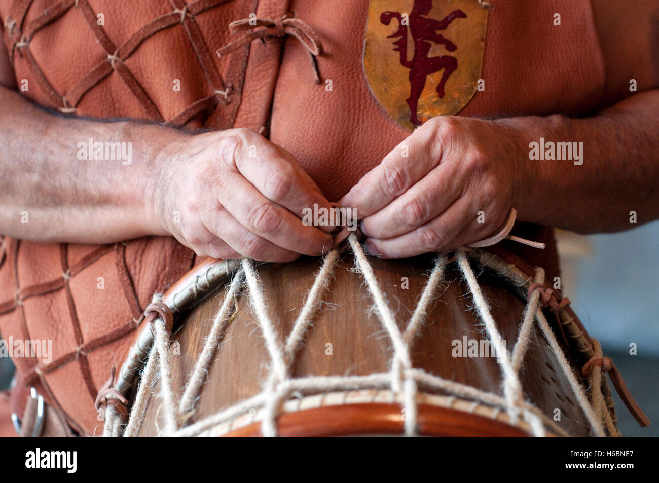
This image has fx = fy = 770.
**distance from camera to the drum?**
47.9 cm.

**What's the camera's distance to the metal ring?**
75.7 cm.

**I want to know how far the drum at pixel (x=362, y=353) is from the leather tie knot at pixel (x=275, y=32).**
27.4 cm.

